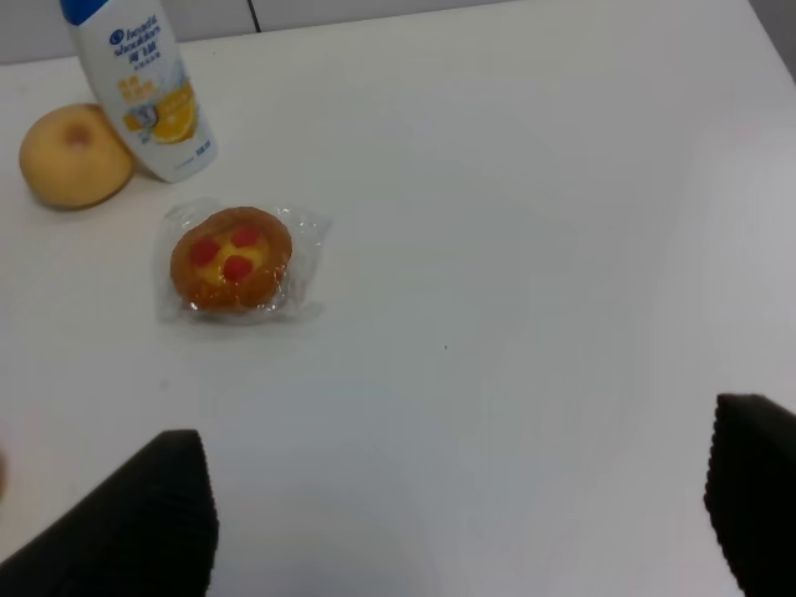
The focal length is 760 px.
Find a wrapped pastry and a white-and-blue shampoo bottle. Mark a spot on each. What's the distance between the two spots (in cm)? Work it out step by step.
Wrapped pastry: pixel (233, 261), depth ≈ 45.8 cm
White-and-blue shampoo bottle: pixel (141, 85), depth ≈ 48.8 cm
Gap across the image ≈ 13.1 cm
Depth gap = 48.8 - 45.8 = 3.0 cm
Total distance = √(gap across the image² + depth gap²) = √(13.1² + 3.0²) = 13.4 cm
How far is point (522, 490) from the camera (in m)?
0.394
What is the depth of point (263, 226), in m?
0.474
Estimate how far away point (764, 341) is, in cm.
44.5
